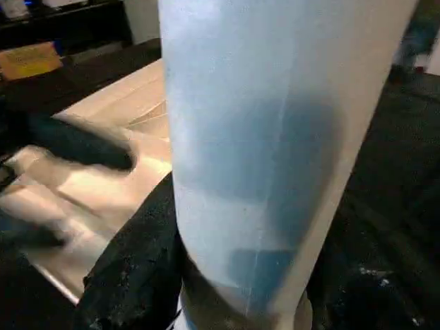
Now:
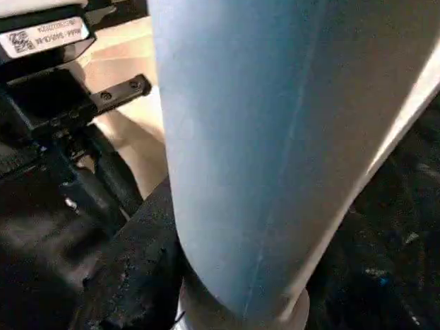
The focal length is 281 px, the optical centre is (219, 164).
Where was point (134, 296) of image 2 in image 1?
on the gripper
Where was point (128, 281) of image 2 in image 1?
on the gripper
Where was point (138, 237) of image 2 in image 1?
on the gripper
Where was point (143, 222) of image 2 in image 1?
on the gripper
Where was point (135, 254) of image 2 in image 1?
on the gripper
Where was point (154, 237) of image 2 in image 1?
on the gripper
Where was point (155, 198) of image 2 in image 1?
on the gripper
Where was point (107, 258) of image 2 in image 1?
on the gripper
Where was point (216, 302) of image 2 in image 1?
on the gripper
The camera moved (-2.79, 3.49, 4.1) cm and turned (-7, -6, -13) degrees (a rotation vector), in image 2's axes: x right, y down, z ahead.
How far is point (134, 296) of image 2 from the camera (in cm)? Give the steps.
Match in image 1: it moves with the camera, so can't triangulate
Depth ≈ 5.9 cm
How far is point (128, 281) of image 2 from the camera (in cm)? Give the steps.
Match in image 1: it moves with the camera, so can't triangulate
Depth ≈ 6.1 cm
